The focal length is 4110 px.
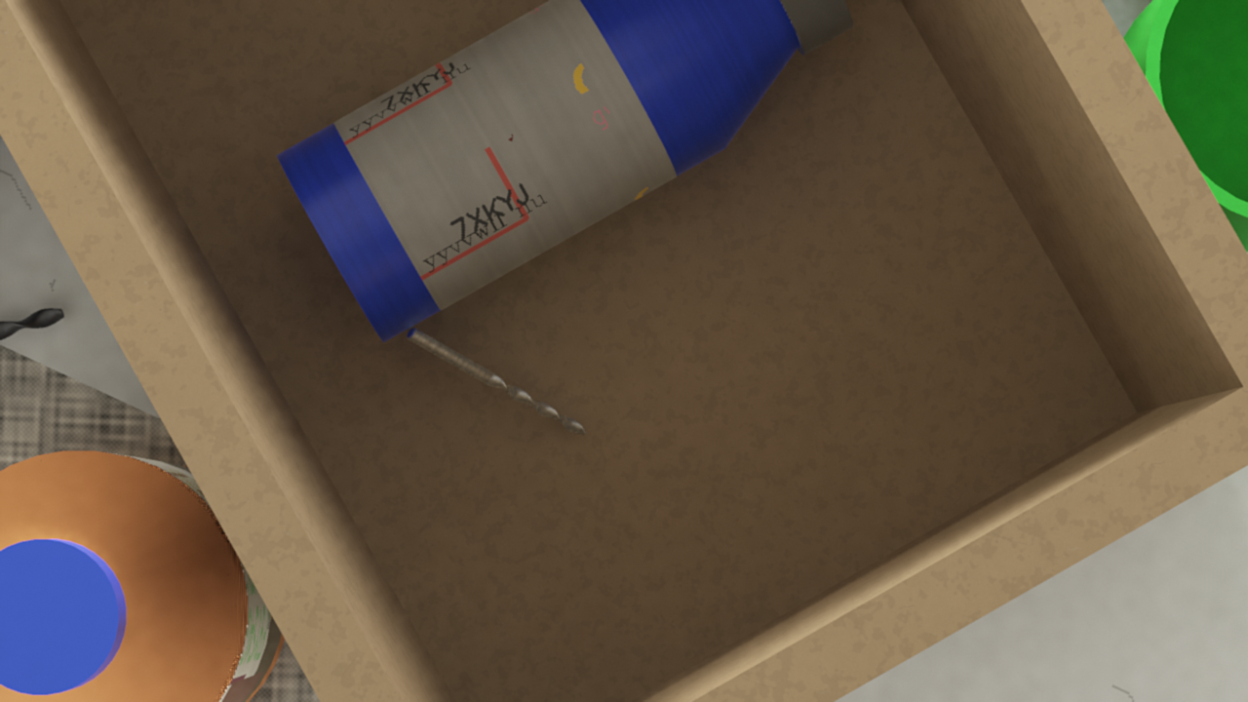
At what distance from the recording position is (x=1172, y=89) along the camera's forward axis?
38.19 inches

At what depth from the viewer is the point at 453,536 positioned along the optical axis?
96.6 cm

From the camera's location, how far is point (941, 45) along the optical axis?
947 mm

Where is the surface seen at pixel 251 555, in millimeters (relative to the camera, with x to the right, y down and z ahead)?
(-72, 40, 800)

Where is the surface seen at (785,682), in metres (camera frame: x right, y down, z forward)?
(0.031, 0.064, 0.798)

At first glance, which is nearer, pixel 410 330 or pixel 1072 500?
pixel 1072 500

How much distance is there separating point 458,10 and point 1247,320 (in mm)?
246

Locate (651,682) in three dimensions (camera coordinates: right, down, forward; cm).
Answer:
(0.7, 7.8, 96.5)

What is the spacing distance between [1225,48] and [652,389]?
157 mm

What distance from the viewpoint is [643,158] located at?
3.048 ft

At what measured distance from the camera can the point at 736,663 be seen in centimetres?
85.1

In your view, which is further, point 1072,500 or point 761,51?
point 761,51

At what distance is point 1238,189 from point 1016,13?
0.550 ft

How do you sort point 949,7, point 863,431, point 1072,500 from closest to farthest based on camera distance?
point 1072,500 < point 949,7 < point 863,431

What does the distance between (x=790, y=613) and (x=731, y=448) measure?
4.5 centimetres

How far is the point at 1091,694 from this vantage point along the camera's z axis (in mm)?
968

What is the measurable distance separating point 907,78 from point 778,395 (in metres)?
0.081

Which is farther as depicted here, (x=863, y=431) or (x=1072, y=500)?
(x=863, y=431)

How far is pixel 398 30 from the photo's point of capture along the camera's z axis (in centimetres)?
97.2

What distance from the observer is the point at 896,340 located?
3.177ft

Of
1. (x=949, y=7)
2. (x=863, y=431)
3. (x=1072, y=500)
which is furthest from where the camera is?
(x=863, y=431)

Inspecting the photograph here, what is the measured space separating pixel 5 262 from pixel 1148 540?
0.911 feet

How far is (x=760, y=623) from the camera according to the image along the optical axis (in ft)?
3.168
